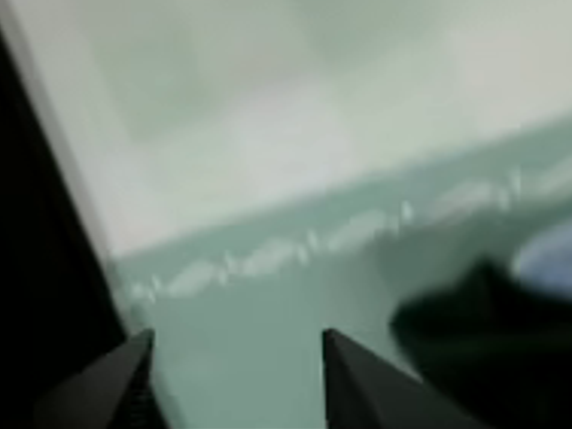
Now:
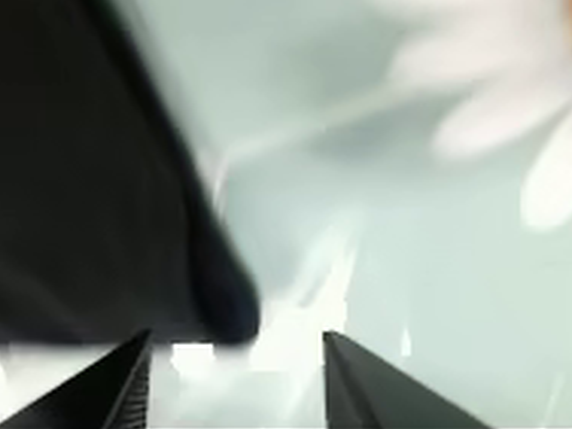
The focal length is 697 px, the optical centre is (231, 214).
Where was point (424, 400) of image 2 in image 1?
on the gripper
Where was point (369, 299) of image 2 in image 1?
out of view
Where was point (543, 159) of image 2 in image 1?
out of view
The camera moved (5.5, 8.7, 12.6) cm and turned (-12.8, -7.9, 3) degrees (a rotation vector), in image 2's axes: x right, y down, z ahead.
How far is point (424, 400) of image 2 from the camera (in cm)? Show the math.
In image 1: it moves with the camera, so can't triangulate
Depth ≈ 14.5 cm
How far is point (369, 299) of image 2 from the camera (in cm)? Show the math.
In image 1: out of view, so can't triangulate
Depth ≈ 23.6 cm
